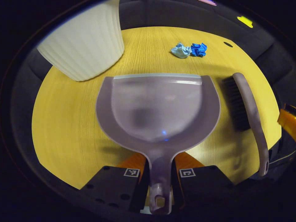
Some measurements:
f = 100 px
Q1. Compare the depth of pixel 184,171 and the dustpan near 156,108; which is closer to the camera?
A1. pixel 184,171

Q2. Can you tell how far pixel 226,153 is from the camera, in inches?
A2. 5.1 in

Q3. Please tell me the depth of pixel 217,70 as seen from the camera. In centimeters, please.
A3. 19.0 cm

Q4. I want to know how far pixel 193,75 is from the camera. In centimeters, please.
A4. 16.7 cm

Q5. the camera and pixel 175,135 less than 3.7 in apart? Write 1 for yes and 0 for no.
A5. 0

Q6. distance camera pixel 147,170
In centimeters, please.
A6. 9.2 cm

